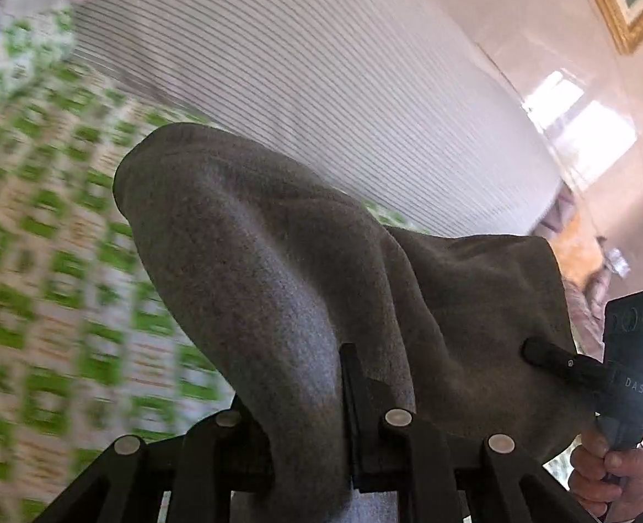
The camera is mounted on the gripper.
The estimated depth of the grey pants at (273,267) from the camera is 110 millimetres.
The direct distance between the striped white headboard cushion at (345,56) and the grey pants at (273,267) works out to 444 millimetres.
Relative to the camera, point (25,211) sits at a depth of 199 millimetres.
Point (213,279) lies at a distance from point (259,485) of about 60 millimetres.
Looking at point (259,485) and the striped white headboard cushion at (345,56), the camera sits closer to point (259,485).
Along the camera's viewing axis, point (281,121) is 496 millimetres out.
